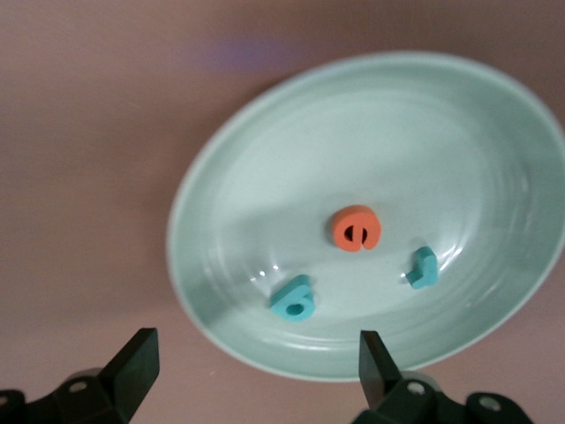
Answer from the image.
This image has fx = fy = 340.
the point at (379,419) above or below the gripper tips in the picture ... Below.
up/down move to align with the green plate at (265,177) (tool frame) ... 7.6 cm up.
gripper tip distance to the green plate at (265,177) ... 7.7 cm.
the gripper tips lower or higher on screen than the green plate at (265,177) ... Lower.
